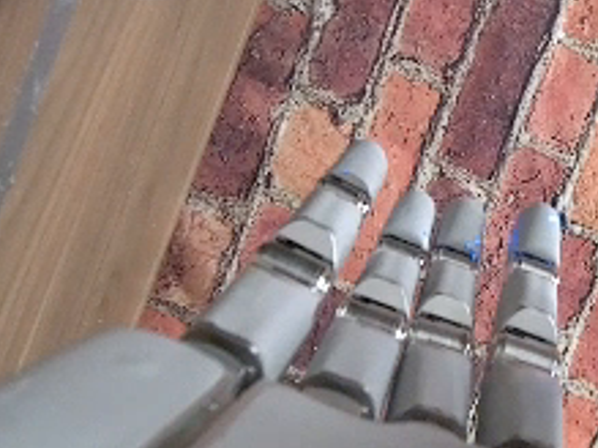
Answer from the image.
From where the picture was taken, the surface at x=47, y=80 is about 358 millimetres away.
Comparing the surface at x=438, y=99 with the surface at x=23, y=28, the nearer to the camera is the surface at x=23, y=28.
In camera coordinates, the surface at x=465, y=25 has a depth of 571 millimetres.
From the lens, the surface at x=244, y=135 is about 605 millimetres away.
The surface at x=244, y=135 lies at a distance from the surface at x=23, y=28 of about 286 millimetres.
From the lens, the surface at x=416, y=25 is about 578 millimetres away.
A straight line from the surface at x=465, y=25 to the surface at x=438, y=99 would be 68 millimetres long.
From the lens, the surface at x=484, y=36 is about 568 millimetres away.
